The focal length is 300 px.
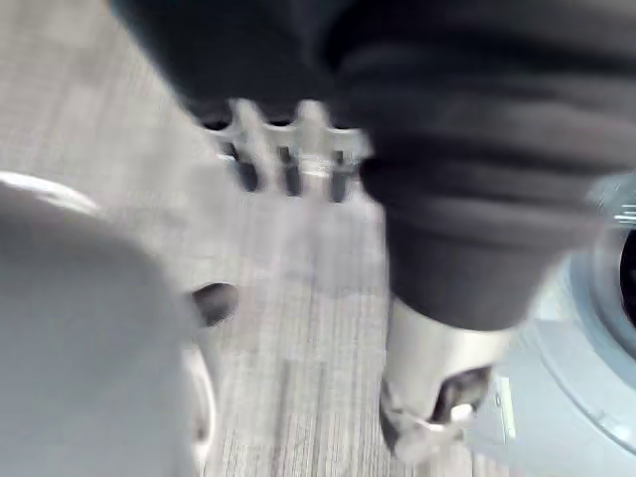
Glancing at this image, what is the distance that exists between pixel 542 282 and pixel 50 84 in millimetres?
797

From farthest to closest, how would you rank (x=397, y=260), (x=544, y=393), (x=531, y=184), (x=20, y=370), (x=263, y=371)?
1. (x=263, y=371)
2. (x=544, y=393)
3. (x=20, y=370)
4. (x=397, y=260)
5. (x=531, y=184)

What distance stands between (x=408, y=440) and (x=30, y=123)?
74.2 centimetres

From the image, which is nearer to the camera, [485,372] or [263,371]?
[485,372]

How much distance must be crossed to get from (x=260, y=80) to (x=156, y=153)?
2.013 ft

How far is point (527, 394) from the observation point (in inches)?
18.27

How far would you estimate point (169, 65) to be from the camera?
2.67 inches

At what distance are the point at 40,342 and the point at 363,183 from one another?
0.556 feet

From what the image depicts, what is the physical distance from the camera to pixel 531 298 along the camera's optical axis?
7.5 cm

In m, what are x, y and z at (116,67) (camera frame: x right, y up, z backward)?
(-0.415, 0.361, -0.599)

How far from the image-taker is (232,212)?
597 millimetres

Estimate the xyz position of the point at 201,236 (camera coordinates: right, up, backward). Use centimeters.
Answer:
(-23.3, 2.3, -56.7)

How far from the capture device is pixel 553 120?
0.051 meters

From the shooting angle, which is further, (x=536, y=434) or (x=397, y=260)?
(x=536, y=434)

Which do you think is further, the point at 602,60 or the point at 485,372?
the point at 485,372

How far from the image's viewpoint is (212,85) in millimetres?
74

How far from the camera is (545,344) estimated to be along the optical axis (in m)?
0.443

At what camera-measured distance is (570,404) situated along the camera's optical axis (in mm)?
406

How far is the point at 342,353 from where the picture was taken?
1.958ft

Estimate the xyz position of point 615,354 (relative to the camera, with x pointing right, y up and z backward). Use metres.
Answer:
(0.362, -0.132, -0.370)

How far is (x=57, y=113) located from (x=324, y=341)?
0.645 m

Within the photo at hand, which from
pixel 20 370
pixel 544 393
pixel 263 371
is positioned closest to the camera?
pixel 20 370

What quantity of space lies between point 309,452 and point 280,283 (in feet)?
0.995
